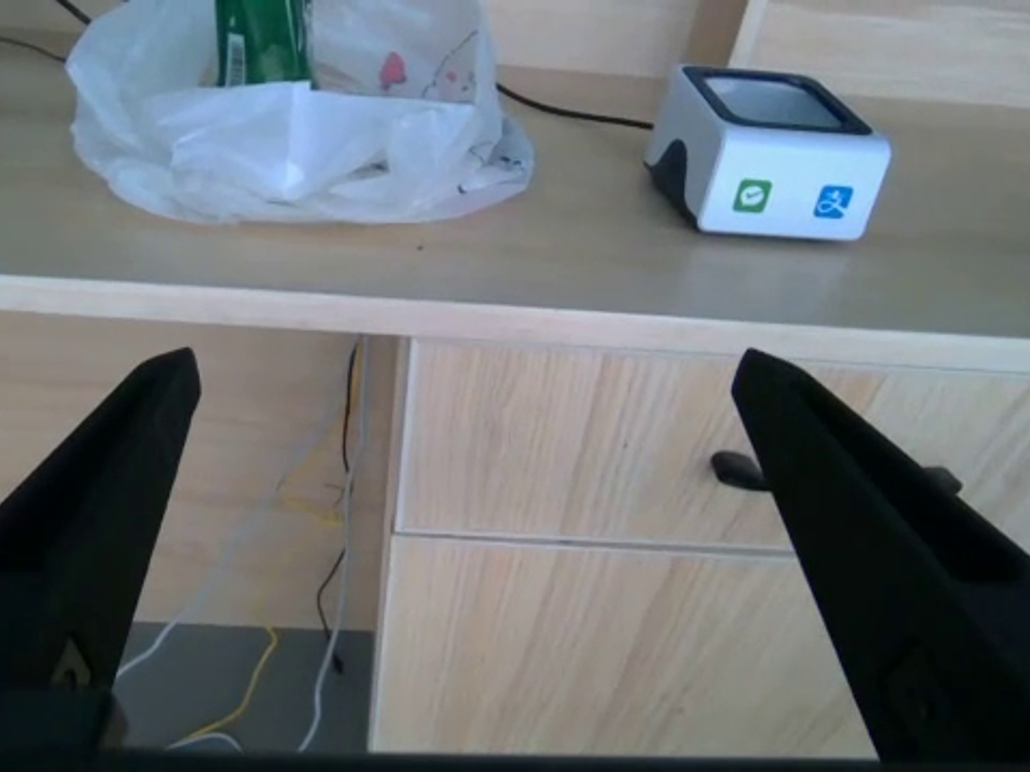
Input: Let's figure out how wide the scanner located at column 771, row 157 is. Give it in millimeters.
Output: 130 millimeters.
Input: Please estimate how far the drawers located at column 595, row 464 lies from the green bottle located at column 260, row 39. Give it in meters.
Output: 0.322 meters.
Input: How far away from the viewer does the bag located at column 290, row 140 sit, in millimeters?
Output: 265 millimeters.
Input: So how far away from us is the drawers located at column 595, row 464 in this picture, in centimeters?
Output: 35.8 centimeters.
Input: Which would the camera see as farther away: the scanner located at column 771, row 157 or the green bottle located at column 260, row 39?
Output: The green bottle.
